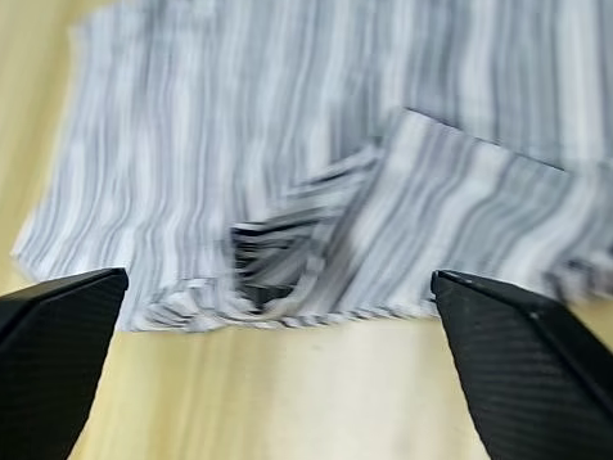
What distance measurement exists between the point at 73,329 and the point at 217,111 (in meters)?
0.205

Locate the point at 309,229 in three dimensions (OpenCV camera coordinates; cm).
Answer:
(0.1, 0.0, 19.7)

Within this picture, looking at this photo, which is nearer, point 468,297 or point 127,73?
point 468,297

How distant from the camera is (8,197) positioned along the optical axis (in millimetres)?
354

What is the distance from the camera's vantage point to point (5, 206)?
0.351 meters

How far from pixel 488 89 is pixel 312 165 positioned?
0.281 feet

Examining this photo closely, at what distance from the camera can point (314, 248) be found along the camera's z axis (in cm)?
19.3

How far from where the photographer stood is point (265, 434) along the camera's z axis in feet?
0.582

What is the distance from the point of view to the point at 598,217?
14.5cm

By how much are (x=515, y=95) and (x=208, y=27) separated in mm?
209

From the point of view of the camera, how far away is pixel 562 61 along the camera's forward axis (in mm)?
168

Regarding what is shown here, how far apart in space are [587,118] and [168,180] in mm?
220

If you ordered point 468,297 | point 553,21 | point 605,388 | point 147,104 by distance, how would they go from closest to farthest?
point 605,388 < point 468,297 < point 553,21 < point 147,104

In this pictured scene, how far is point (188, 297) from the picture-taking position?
209 mm

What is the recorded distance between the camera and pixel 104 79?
329 mm

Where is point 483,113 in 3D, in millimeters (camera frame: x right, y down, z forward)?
(76, -50, 176)

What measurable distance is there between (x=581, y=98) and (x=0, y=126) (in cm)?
49.4

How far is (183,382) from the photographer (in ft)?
0.674

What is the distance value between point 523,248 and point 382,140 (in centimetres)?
8.1

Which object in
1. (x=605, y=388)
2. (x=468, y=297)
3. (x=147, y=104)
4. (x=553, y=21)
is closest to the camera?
(x=605, y=388)

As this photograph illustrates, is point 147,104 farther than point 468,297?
Yes

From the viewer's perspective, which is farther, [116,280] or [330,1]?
[330,1]

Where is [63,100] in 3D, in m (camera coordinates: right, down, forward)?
(-0.220, -0.116, 0.354)
